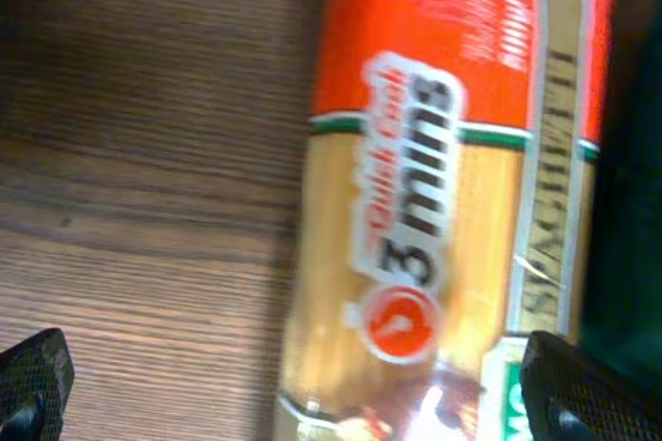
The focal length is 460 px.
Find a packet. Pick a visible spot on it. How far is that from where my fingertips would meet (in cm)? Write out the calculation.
Where the fingertips would meet: pixel (296, 354), depth ~ 9.5 cm
Packet: pixel (452, 150), depth ~ 11.4 cm
Forward = object depth - fingertip depth = 11.4 - 9.5 = 1.9 cm
Right of the fingertips ~ 3.9 cm
Down from the fingertips ~ -4.4 cm
Straight-line distance = sqrt(forward**2 + right**2 + down**2) = sqrt(1.9**2 + 3.9**2 + (-4.4)**2) = 6.2 cm
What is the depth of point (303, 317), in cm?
12.3
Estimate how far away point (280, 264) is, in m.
0.147
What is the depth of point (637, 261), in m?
0.114
